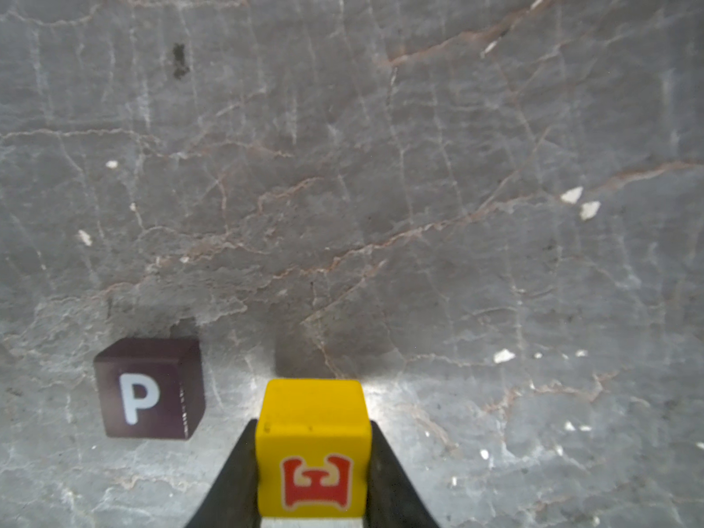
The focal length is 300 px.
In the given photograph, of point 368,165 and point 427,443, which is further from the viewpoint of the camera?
point 427,443

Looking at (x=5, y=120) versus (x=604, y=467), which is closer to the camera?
(x=5, y=120)

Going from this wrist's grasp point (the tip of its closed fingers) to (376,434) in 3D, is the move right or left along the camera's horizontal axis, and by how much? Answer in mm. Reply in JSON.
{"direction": "right", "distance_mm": 18}

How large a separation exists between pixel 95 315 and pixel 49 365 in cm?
3.0

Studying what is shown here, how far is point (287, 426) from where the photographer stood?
0.242ft

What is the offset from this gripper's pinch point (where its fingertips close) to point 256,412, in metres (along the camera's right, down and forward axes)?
(-0.026, 0.003, 0.016)

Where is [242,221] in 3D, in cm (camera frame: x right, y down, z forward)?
(-3.7, -1.4, 9.6)

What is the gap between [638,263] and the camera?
10.9cm

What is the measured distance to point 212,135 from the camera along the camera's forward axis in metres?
0.09

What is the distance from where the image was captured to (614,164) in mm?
101

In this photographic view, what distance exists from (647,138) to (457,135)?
5.6 cm

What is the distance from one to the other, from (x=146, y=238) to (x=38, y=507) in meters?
0.13

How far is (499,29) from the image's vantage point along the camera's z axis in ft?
0.30

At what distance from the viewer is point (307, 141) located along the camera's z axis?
9.3 centimetres

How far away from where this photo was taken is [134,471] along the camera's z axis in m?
0.11

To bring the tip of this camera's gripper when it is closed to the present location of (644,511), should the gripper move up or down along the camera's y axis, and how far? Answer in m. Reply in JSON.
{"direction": "down", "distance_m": 0.039}

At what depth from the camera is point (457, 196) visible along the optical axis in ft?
0.33

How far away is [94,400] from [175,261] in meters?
0.07

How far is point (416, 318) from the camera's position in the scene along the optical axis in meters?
0.11

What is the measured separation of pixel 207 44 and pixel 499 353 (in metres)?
0.14

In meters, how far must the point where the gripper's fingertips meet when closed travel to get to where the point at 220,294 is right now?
0.06

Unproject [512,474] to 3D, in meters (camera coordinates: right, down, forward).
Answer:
(0.061, 0.076, 0.123)

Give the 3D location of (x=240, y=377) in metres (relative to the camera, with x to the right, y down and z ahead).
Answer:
(-0.043, 0.040, 0.108)
